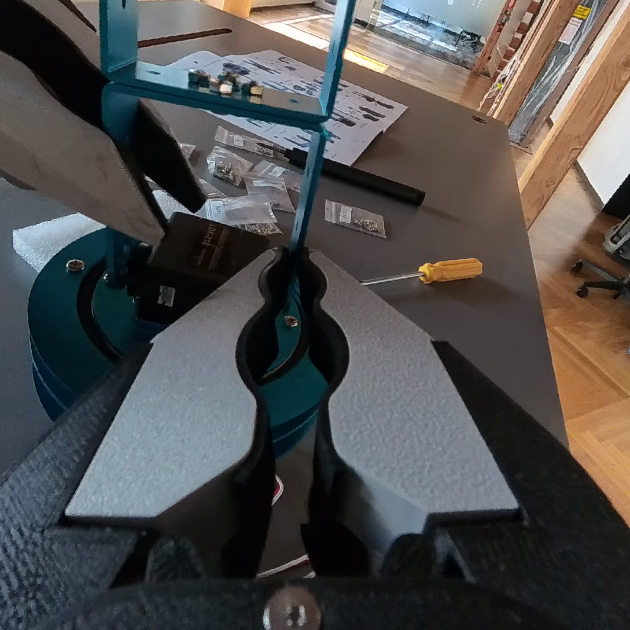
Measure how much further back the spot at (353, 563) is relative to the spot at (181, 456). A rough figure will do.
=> It's 0.13 m deeper.
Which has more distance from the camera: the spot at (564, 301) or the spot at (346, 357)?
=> That's the spot at (564, 301).
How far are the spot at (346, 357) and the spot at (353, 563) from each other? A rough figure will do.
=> Approximately 0.15 m.
